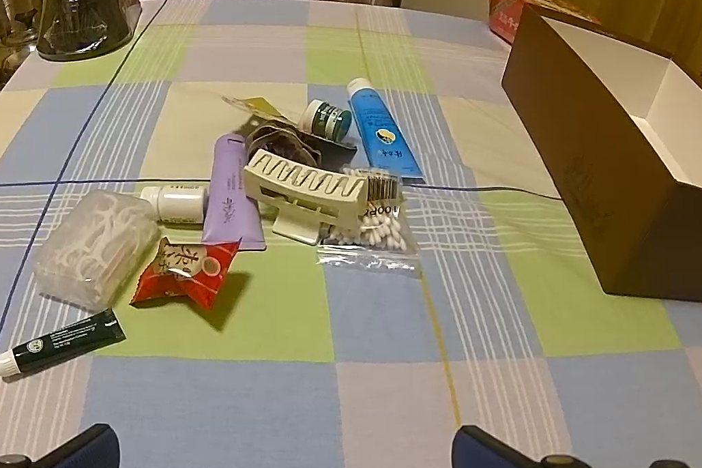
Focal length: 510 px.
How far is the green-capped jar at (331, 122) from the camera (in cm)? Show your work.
True span ≈ 4.0 cm
Edge pixels: (303, 112), (349, 129)
Span in the image = sqrt((349 - 303)^2 + (129 - 112)^2) = 49 px
Depth = focal length * true span / span in the image = 510 * 4.0 / 49 = 41.6 cm
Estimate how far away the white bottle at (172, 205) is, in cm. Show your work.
True span ≈ 3.9 cm
Edge pixels: (150, 205), (205, 205)
Span in the image = 205 - 150 = 55 px
Depth = focal length * true span / span in the image = 510 * 3.9 / 55 = 36.2 cm
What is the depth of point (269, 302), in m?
0.320
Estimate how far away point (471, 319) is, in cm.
32.0
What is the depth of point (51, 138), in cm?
42.5
